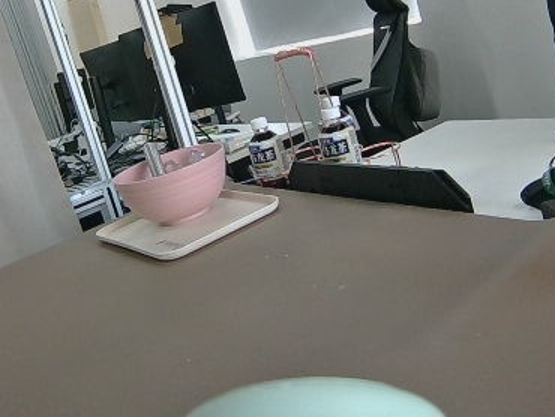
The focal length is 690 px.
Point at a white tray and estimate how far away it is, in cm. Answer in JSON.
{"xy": [237, 209], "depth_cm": 113.6}
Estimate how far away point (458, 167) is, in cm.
135.8
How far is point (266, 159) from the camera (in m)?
1.261
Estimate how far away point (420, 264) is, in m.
0.730
